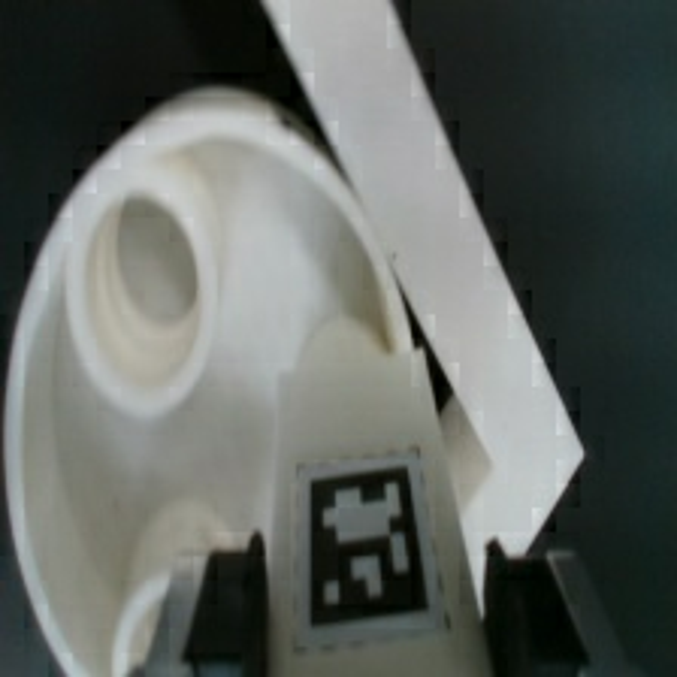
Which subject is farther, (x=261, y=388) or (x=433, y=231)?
(x=261, y=388)

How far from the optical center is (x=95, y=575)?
0.136 m

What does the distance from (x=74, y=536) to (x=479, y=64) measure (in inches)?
5.47

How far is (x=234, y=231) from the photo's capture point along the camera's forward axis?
13.1 centimetres

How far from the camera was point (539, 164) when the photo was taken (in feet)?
0.491

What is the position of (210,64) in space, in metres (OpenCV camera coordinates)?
(-0.036, -0.041, 0.130)

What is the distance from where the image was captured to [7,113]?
12.5cm

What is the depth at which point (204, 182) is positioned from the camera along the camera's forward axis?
12.7 centimetres

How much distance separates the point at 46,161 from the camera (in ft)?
0.423

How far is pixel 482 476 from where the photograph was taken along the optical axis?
13.6cm

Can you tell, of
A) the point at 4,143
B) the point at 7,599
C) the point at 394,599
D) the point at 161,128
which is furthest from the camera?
the point at 7,599

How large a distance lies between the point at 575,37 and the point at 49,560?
17.0cm

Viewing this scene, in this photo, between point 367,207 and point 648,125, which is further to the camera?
point 648,125

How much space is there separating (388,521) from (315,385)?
23 mm

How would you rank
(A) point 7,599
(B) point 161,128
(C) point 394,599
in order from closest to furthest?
(C) point 394,599 → (B) point 161,128 → (A) point 7,599

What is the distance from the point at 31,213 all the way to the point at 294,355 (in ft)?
0.245

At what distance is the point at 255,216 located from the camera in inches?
5.13

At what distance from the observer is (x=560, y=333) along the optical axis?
0.162 m

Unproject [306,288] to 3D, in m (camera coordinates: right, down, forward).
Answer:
(-0.010, -0.007, 0.136)

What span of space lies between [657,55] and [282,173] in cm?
11.8

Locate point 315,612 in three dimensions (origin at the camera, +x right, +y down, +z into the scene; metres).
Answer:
(-0.004, 0.023, 0.070)

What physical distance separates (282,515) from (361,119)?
0.056 metres
